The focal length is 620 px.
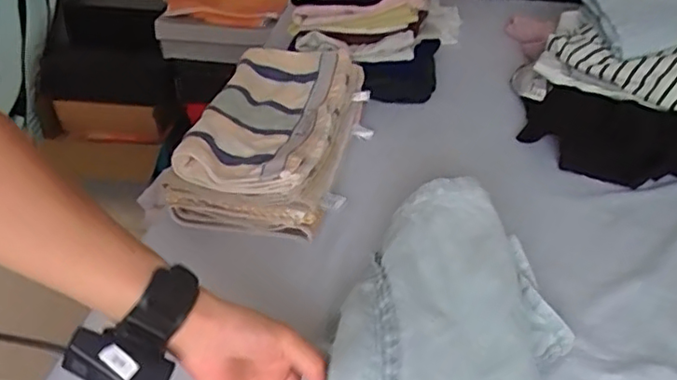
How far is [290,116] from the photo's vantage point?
83.6 cm

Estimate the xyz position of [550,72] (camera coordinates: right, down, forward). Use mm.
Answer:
(304, -169, 883)

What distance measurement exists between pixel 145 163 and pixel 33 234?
1.391m

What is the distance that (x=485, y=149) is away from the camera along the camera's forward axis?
2.994ft

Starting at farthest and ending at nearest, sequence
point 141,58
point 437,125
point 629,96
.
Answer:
point 141,58, point 437,125, point 629,96

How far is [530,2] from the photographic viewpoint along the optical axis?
1.339 metres

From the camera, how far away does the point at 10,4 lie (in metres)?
1.611

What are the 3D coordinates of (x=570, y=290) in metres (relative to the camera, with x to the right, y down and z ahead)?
(0.244, 0.106, 0.648)

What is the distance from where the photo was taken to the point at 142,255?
1.403ft

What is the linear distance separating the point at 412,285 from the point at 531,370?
0.119 metres

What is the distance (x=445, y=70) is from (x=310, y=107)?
464mm

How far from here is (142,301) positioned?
1.379 feet

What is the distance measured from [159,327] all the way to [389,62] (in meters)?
0.639

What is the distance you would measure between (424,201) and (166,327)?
1.001ft

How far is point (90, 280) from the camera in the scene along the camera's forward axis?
40.4 cm

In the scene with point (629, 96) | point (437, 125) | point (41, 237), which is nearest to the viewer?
point (41, 237)

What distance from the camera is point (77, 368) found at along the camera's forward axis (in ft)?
1.330

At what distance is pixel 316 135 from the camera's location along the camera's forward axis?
77.7 centimetres

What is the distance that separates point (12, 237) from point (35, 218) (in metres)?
0.017

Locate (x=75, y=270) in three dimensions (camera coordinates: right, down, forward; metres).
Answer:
(-0.170, 0.052, 0.398)

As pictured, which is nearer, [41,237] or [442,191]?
[41,237]

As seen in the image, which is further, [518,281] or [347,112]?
[347,112]

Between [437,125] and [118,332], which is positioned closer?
[118,332]
